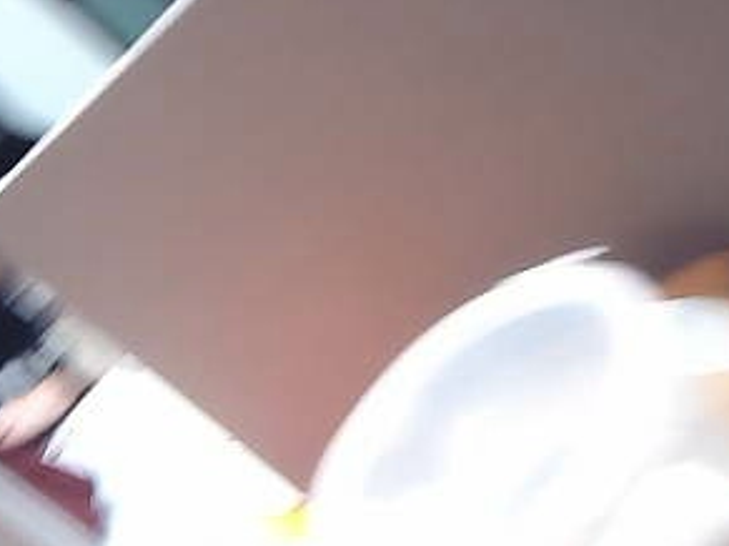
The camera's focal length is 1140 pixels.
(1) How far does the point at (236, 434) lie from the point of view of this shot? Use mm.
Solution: Roughly 725 millimeters.
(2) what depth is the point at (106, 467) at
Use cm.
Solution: Looks like 131.1 centimeters.
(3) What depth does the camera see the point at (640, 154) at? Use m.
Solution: It's about 0.549 meters away.
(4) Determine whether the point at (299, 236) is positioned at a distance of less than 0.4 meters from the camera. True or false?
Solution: false
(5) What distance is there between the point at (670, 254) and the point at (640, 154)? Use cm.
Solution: I'd say 6.0 centimeters.
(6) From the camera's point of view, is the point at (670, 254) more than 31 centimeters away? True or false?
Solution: true
